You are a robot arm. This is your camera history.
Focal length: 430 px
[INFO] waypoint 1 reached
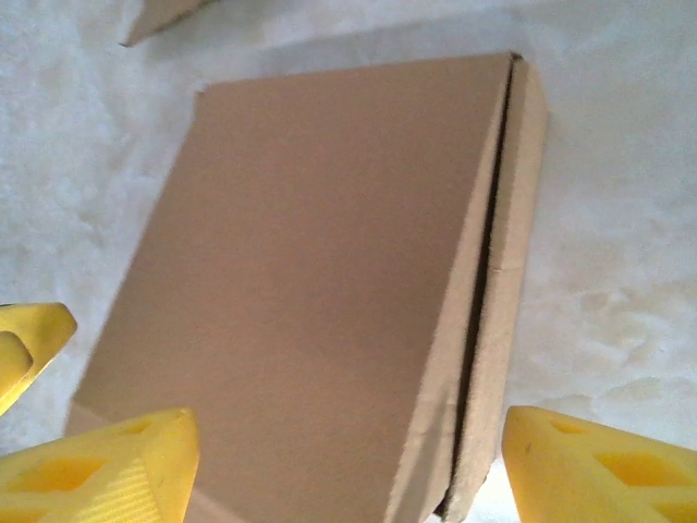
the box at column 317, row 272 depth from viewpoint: 14.2 cm
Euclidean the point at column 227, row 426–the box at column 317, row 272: 5.8 cm
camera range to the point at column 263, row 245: 15.8 cm
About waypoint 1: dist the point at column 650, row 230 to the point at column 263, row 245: 14.1 cm
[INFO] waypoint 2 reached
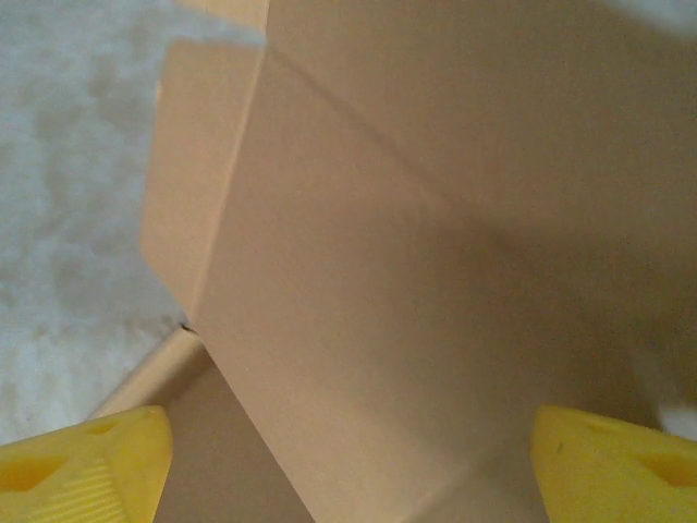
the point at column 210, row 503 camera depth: 25.5 cm
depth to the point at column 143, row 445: 8.2 cm
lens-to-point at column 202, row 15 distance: 38.4 cm
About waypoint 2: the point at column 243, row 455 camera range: 25.6 cm
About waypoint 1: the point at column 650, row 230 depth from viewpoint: 15.3 cm
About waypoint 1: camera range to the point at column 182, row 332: 16.2 cm
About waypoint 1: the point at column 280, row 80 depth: 18.2 cm
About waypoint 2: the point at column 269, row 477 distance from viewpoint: 24.6 cm
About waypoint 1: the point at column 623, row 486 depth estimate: 6.0 cm
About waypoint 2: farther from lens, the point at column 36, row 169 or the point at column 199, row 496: the point at column 36, row 169
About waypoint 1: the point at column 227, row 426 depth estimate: 13.8 cm
